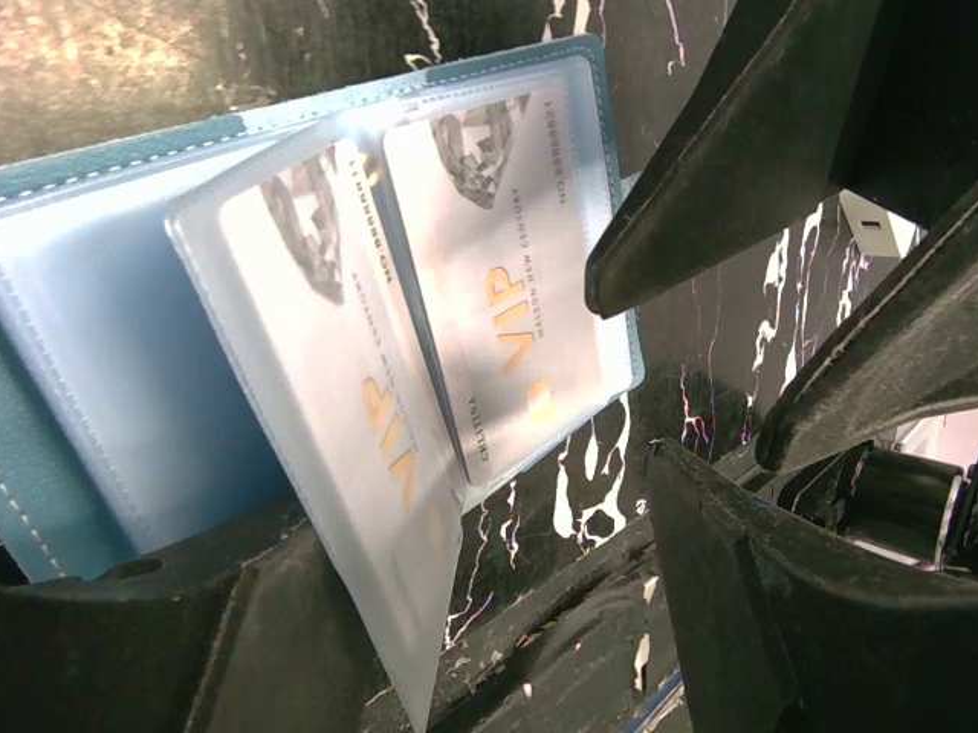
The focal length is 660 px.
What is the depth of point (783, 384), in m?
0.331
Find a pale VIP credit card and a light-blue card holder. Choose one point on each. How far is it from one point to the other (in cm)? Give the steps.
Pale VIP credit card: pixel (483, 164), depth ≈ 14.5 cm
Light-blue card holder: pixel (83, 503), depth ≈ 10.3 cm
Gap across the image ≈ 9.0 cm
Depth gap = 14.5 - 10.3 = 4.2 cm
Distance = √(gap across the image² + depth gap²) = √(9.0² + 4.2²) = 9.9 cm
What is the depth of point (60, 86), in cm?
9.6
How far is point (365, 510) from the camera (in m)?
0.106
